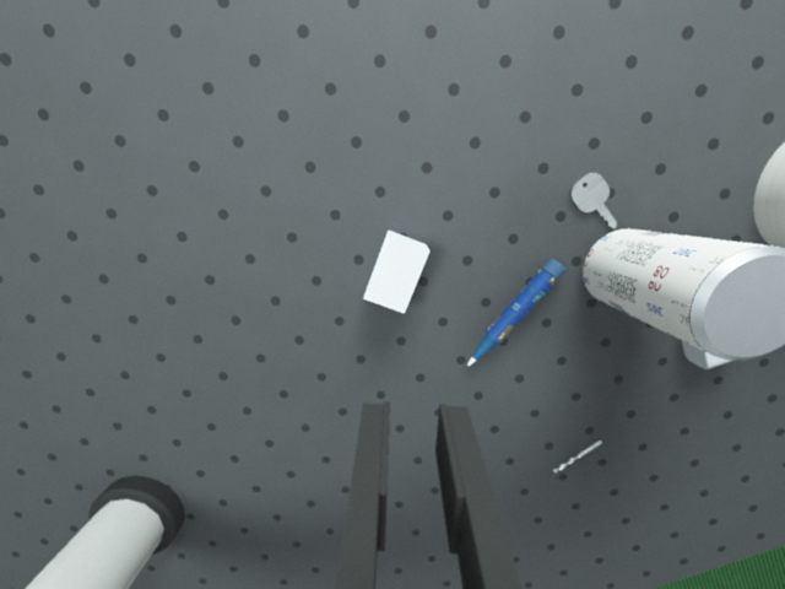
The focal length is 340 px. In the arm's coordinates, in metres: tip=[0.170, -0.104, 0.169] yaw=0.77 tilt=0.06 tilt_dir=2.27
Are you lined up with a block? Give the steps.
Block: pixel (396, 271)
Going straight down, the gripper lands at: (401, 277)
Offset right in the picture ≈ -0.003 m
Offset up in the picture ≈ 0.004 m
Picture right, in the arm's axes = (cos(yaw), sin(yaw)) = (cos(0.77), sin(0.77)) = (0.718, 0.696)
Picture up, in the arm's axes = (-sin(yaw), cos(yaw)) = (-0.696, 0.718)
Move = offset right * picture right + offset up * picture up = -0.003 * (0.718, 0.696) + 0.004 * (-0.696, 0.718) = (-0.005, 0.001) m
Goal = tip + move = (0.170, -0.104) + (-0.005, 0.001) = (0.165, -0.103) m
Distance to move = sqrt((-0.005)^2 + 0.001^2) = 0.005 m
Lined up (within 0.02 m)? 0.005 < 0.02, so yes
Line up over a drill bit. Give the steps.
Drill bit: pixel (579, 454)
Going straight down, the gripper lands at: (401, 277)
Offset right in the picture ≈ 0.192 m
Offset up in the picture ≈ -0.187 m
Picture right, in the arm's axes = (cos(yaw), sin(yaw)) = (cos(0.77), sin(0.77)) = (0.718, 0.696)
Picture up, in the arm's axes = (-sin(yaw), cos(yaw)) = (-0.696, 0.718)
Move = offset right * picture right + offset up * picture up = 0.192 * (0.718, 0.696) + (-0.187) * (-0.696, 0.718) = (0.268, -0.001) m
Goal = tip + move = (0.170, -0.104) + (0.268, -0.001) = (0.438, -0.105) m
Distance to move = sqrt(0.268^2 + (-0.001)^2) = 0.268 m
Lined up already (within 0.02 m)? 0.268 >= 0.02, so no
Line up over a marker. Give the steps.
Marker: pixel (520, 307)
Going straight down, the gripper lands at: (401, 277)
Offset right in the picture ≈ 0.105 m
Offset up in the picture ≈ -0.028 m
Picture right, in the arm's axes = (cos(yaw), sin(yaw)) = (cos(0.77), sin(0.77)) = (0.718, 0.696)
Picture up, in the arm's axes = (-sin(yaw), cos(yaw)) = (-0.696, 0.718)
Move = offset right * picture right + offset up * picture up = 0.105 * (0.718, 0.696) + (-0.028) * (-0.696, 0.718) = (0.095, 0.053) m
Goal = tip + move = (0.170, -0.104) + (0.095, 0.053) = (0.265, -0.051) m
Distance to move = sqrt(0.095^2 + 0.053^2) = 0.109 m
Lined up already (within 0.02 m)? 0.109 >= 0.02, so no
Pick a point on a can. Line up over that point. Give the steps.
Can: pixel (694, 288)
Going straight down, the gripper lands at: (401, 277)
Offset right in the picture ≈ 0.160 m
Offset up in the picture ≈ 0.016 m, after correcting for the viewing angle (in raw pixels, the point is below the landing spot)
Picture right, in the arm's axes = (cos(yaw), sin(yaw)) = (cos(0.77), sin(0.77)) = (0.718, 0.696)
Picture up, in the arm's axes = (-sin(yaw), cos(yaw)) = (-0.696, 0.718)
Move = offset right * picture right + offset up * picture up = 0.160 * (0.718, 0.696) + 0.016 * (-0.696, 0.718) = (0.104, 0.123) m
Goal = tip + move = (0.170, -0.104) + (0.104, 0.123) = (0.274, 0.019) m
Distance to move = sqrt(0.104^2 + 0.123^2) = 0.161 m
Lined up already (within 0.02 m)? 0.161 >= 0.02, so no
